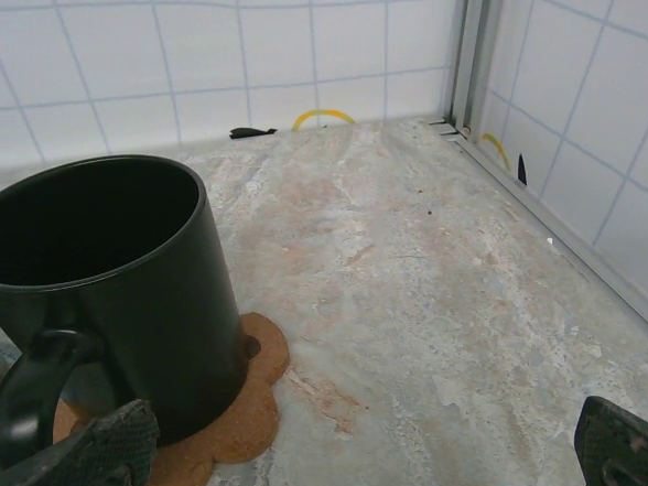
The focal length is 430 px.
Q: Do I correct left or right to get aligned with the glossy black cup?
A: I'd say left.
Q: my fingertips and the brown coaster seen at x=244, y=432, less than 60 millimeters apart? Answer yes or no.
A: no
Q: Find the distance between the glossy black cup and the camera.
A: Its depth is about 132 millimeters.
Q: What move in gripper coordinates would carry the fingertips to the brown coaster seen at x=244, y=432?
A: Shift 53 millimeters left, 77 millimeters down and 68 millimeters forward.
